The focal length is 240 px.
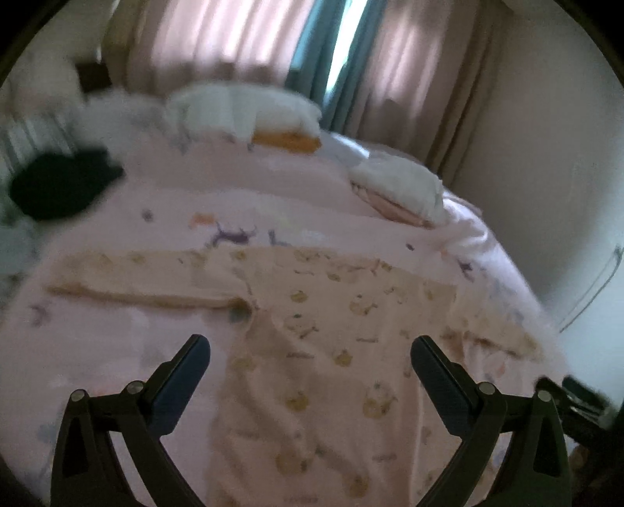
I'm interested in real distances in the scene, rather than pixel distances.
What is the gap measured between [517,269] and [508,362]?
571 mm

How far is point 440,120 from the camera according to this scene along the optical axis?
46.95 inches

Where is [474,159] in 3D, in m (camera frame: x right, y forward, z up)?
(1.072, 1.244, 0.735)

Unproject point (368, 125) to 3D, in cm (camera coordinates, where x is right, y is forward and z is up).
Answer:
(31.7, 121.0, 83.1)

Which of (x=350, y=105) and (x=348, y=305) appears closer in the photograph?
(x=348, y=305)

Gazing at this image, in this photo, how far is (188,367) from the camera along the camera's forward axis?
0.281 feet

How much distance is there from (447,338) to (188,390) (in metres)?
0.378

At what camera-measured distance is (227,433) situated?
0.176 m

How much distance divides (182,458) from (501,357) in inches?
20.70

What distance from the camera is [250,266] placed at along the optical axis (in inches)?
14.21

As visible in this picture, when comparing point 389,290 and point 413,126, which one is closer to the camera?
point 389,290

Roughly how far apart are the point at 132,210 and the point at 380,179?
0.602 m

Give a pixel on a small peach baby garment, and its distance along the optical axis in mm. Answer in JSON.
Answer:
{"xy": [323, 335], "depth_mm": 298}

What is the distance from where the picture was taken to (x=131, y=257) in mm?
296

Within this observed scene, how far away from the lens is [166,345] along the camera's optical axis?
0.225 m

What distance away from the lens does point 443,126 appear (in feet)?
4.081

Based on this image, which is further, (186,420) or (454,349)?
(454,349)

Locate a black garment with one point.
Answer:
(58, 183)

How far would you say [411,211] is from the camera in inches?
23.45

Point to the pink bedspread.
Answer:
(109,350)
